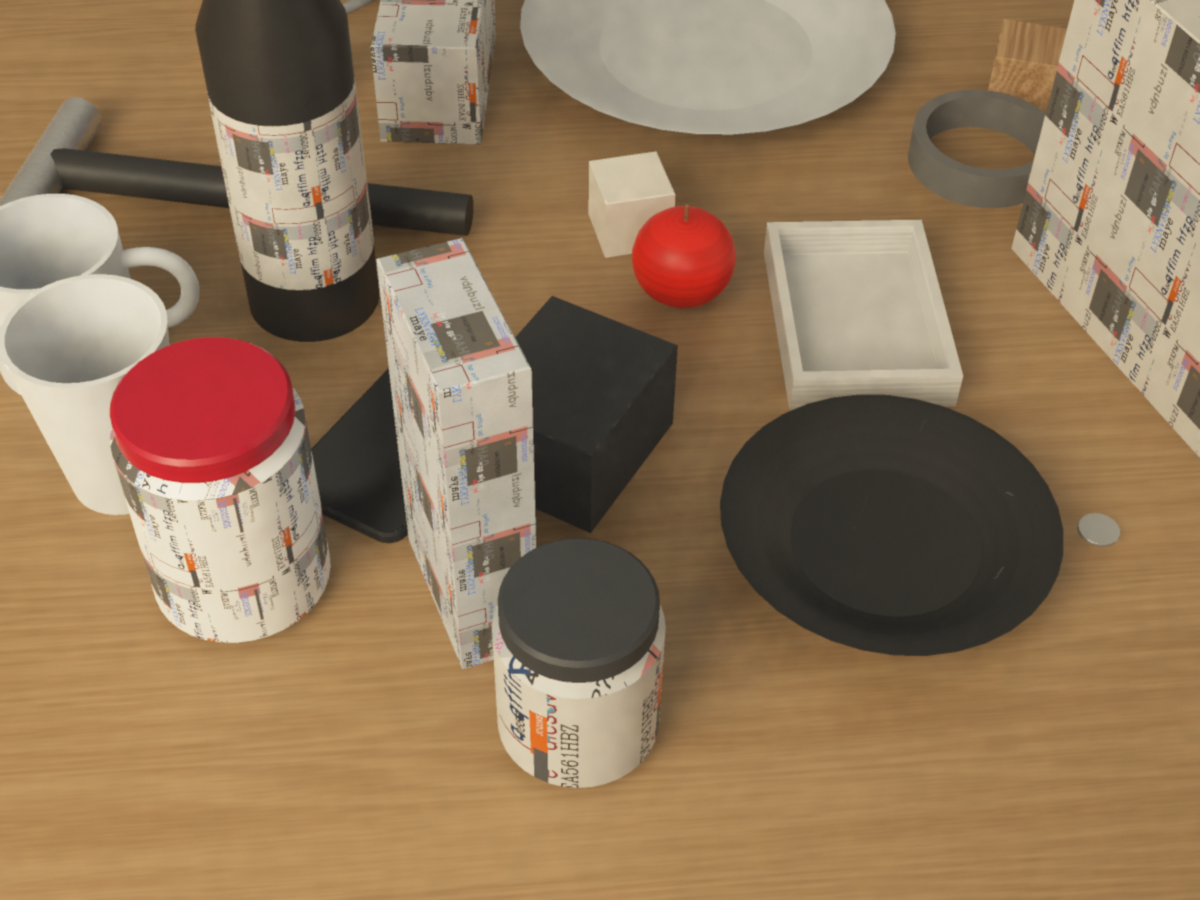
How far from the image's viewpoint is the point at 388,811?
2.426ft

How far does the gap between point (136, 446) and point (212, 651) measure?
0.132 meters

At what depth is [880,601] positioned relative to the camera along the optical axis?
81.7 cm

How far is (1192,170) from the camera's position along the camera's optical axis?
82.8cm

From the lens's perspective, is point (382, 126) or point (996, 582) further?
point (382, 126)

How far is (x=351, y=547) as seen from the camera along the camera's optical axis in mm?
842

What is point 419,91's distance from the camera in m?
1.041

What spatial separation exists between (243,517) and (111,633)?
123 millimetres

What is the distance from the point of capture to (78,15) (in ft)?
3.825

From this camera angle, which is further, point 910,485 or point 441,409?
point 910,485

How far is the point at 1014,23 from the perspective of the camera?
1.090m

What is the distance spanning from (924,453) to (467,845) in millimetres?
324

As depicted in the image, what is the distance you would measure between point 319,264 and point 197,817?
1.032 ft

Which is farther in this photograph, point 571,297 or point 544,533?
point 571,297

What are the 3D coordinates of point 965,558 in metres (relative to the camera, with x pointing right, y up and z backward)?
(0.185, -0.055, -0.836)

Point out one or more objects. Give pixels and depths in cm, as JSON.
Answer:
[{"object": "box", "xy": [459, 434], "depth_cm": 67.4}]

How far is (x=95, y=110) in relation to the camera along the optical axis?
1.058 m

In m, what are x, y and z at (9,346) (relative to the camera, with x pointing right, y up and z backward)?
(-0.285, 0.050, -0.797)
